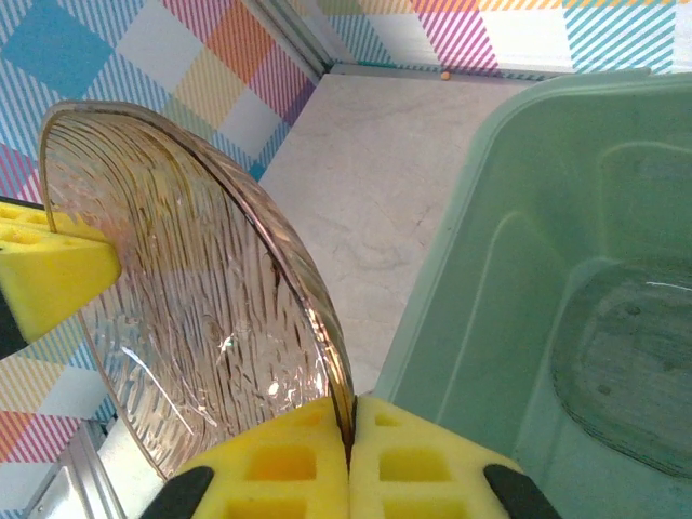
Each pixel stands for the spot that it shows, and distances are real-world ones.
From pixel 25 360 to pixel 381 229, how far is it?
1.802 feet

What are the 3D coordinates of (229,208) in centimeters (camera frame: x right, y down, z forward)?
(-3.3, -1.6, 12.8)

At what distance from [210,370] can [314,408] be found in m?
0.09

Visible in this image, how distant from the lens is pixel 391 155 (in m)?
0.54

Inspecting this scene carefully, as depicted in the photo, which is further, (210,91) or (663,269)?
(210,91)

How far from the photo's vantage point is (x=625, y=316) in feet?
1.08

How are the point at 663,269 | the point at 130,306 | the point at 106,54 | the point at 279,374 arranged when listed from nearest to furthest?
1. the point at 279,374
2. the point at 130,306
3. the point at 663,269
4. the point at 106,54

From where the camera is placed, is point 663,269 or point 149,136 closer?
point 149,136

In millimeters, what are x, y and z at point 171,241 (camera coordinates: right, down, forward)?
(-57, -7, 143)

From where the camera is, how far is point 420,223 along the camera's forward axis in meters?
0.48

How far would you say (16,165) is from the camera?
1.708ft

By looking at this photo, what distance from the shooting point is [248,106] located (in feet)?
2.28

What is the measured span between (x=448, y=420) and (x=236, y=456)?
8.07 inches

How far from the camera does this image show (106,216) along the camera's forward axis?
0.490ft

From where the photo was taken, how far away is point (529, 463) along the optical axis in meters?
0.33

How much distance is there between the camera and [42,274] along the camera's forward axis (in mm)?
143

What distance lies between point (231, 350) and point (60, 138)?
87mm

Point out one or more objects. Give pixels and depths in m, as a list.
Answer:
- bin (487, 271): 0.252 m
- plate (207, 293): 0.147 m
